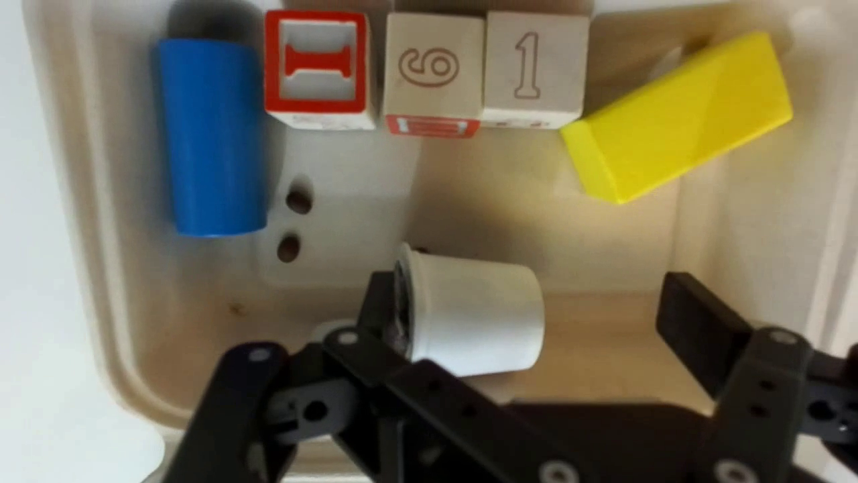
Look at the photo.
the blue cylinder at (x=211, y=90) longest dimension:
6 cm.
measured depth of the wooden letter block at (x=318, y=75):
15 cm.
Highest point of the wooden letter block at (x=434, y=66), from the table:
3 cm.
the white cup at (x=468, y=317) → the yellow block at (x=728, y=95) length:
10 cm.
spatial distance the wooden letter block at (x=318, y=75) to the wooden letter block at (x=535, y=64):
6 cm.
